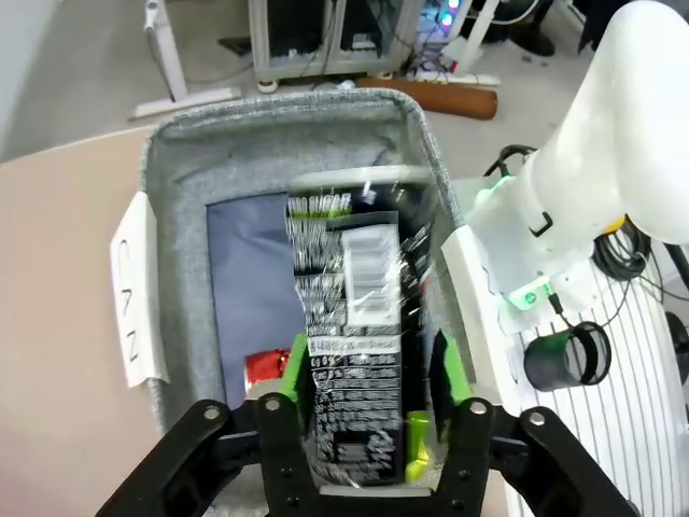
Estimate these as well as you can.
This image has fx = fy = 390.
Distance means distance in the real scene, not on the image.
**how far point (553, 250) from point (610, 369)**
0.285 m.

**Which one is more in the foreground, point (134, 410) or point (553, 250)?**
Point (134, 410).

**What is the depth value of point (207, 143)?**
0.305 m.

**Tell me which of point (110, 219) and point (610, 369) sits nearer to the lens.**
Point (110, 219).

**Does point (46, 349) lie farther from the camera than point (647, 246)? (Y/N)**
N.

